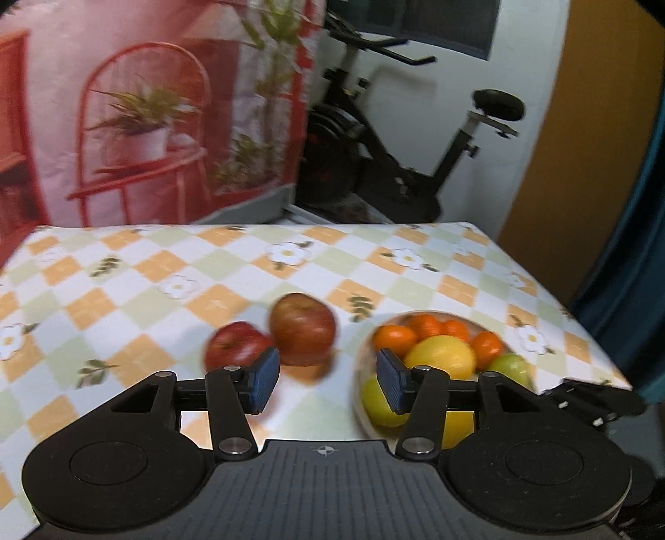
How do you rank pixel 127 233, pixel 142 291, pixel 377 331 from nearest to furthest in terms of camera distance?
1. pixel 377 331
2. pixel 142 291
3. pixel 127 233

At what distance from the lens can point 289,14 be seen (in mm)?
782

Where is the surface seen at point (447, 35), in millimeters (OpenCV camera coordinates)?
(572, -1165, 1048)

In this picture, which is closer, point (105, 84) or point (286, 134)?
point (105, 84)

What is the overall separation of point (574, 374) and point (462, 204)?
119.8 centimetres

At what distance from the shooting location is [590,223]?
1.984ft

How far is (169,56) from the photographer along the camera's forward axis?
0.57 m

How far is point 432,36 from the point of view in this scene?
1.09 metres

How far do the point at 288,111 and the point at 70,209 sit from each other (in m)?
0.86

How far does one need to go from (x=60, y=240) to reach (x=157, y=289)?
244 millimetres

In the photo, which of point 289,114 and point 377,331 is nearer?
point 377,331

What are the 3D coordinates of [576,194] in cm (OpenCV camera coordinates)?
(66.0, -22.8, 60.1)

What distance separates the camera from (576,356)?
0.33 metres

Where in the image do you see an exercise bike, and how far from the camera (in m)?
(370, 141), 1.190 m

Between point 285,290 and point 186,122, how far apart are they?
0.70 m

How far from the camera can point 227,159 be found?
962 millimetres

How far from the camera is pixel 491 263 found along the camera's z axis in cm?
49.3

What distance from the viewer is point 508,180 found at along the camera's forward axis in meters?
1.18
